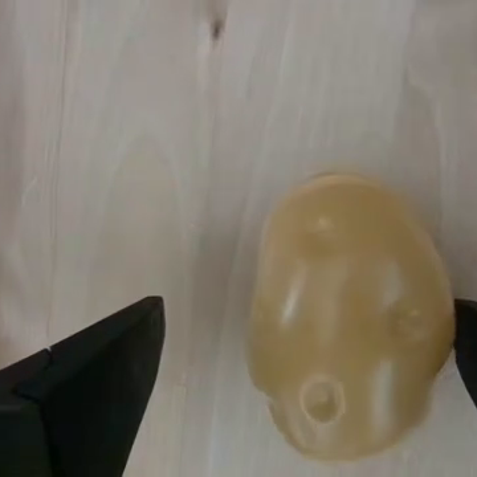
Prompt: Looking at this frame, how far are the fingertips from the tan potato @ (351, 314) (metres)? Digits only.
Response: 0.024

